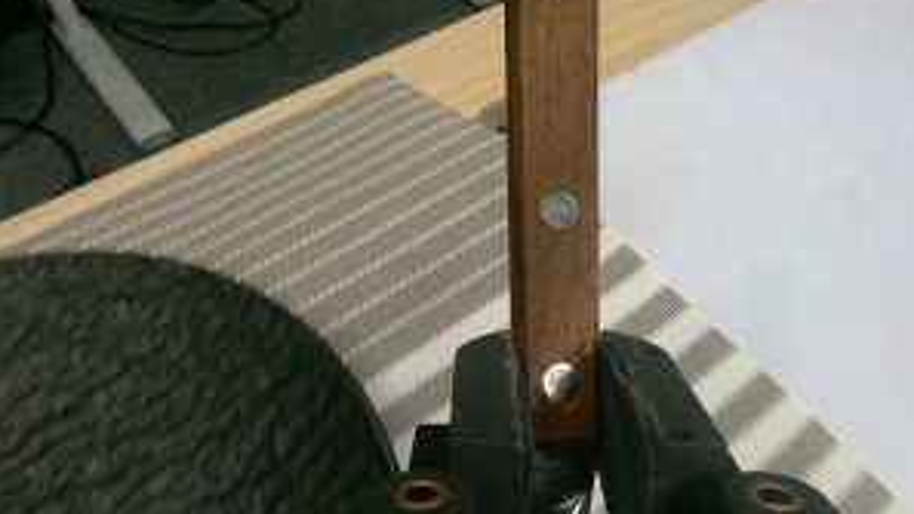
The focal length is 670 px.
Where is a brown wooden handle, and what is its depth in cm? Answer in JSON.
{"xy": [537, 127], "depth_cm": 9.2}
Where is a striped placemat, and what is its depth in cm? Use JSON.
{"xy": [346, 210], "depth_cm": 25.6}
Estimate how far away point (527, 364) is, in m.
0.10
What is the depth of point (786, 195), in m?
0.27
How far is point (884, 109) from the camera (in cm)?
30.4
